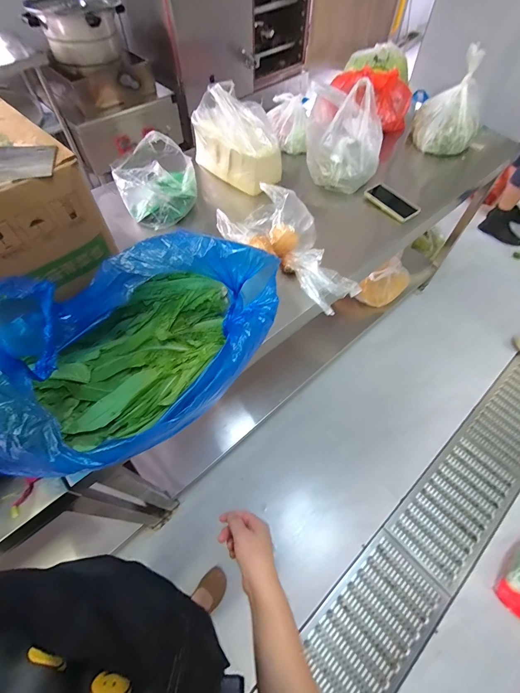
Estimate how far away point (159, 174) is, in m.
0.862
